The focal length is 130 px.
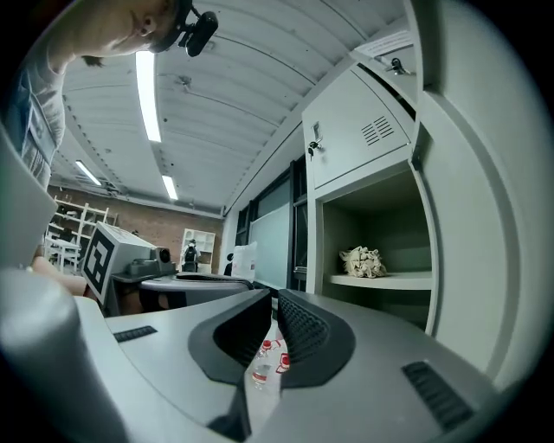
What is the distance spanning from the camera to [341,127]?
11.56 inches

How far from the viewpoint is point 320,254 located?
1.070ft

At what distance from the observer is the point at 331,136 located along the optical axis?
1.076 feet

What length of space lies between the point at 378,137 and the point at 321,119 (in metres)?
0.250

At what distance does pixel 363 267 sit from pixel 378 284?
4.9 cm

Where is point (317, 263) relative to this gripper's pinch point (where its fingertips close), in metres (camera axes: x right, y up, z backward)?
(0.115, -0.048, -0.216)

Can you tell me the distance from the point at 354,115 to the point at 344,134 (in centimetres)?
6.2

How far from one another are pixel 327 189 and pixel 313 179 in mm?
75

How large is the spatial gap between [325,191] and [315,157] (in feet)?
0.445

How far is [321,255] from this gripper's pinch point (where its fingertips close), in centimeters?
25.5

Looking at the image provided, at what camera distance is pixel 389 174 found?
207 mm

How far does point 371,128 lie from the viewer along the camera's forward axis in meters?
0.216

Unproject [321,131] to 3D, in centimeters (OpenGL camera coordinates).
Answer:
(15.2, 30.6, -36.4)

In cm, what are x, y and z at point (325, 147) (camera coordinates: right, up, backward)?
(15.0, 23.4, -34.7)

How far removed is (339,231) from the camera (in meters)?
0.390

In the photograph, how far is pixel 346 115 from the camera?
276 millimetres

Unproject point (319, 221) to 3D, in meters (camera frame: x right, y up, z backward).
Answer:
(0.121, 0.010, -0.345)

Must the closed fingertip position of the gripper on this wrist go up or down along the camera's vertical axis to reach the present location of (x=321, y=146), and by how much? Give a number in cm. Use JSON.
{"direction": "up", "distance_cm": 29.7}

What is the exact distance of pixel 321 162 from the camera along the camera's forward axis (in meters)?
0.358

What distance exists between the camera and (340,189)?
30.1cm

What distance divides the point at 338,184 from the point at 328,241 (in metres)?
0.155
